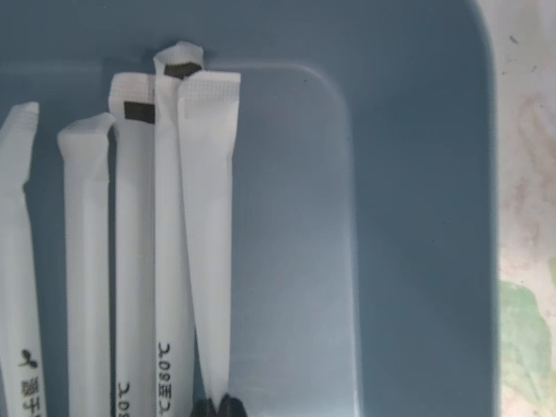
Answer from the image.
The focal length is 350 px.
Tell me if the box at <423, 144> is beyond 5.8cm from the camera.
yes
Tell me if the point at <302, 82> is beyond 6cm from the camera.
yes
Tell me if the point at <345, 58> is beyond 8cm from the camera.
yes
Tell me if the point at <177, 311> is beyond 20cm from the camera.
no
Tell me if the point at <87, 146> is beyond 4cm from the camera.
yes
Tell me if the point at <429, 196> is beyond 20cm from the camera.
no
